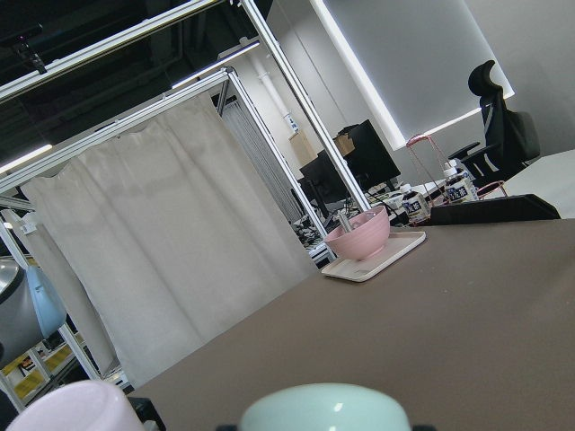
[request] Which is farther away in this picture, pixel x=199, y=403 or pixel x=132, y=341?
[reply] Pixel x=132, y=341
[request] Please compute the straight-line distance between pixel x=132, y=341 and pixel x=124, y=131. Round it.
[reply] 91 cm
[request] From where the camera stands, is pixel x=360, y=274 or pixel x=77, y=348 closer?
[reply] Pixel x=360, y=274
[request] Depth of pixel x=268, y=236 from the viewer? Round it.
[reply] 189 cm
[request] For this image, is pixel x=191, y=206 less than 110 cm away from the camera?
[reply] No
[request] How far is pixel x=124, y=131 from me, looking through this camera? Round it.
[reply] 184 cm
